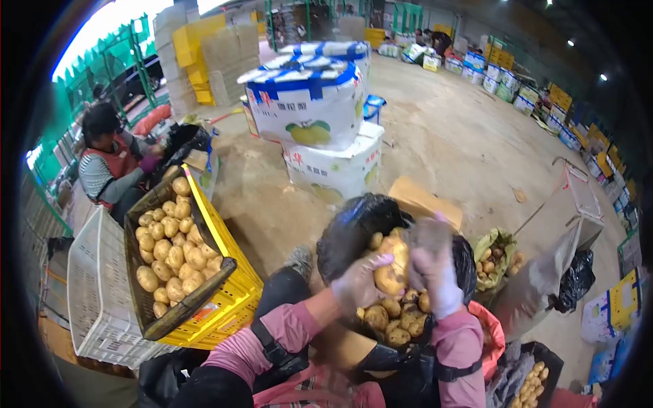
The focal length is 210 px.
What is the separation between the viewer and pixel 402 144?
1.442 m

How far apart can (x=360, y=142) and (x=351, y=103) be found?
0.224 metres

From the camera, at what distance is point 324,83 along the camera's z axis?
0.572 meters

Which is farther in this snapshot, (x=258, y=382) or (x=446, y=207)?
(x=446, y=207)

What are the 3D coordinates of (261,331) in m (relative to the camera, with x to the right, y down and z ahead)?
(-0.128, 0.192, 0.307)

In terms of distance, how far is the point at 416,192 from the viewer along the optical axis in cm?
71.3

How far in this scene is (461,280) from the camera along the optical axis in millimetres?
547

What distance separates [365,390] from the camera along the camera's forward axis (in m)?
0.378

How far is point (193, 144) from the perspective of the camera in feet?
2.929

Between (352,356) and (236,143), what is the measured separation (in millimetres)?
1646

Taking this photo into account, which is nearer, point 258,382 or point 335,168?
point 258,382

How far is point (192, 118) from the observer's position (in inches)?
68.40

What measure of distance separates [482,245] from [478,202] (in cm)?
64.3

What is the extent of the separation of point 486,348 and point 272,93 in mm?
1216

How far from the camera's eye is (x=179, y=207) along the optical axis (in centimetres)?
65.7

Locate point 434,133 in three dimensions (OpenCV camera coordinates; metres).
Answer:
(0.887, -0.773, 1.614)

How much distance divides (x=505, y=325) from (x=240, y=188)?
1.551 m

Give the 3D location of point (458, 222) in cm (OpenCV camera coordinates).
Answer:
(42.3, 0.9, 63.7)

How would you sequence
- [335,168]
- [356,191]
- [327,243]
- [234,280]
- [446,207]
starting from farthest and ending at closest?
[356,191] → [335,168] → [446,207] → [327,243] → [234,280]

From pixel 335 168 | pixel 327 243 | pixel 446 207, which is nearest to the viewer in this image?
pixel 327 243

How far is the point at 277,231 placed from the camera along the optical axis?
105.5cm

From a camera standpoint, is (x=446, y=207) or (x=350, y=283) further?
(x=446, y=207)

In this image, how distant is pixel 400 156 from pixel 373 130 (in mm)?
525
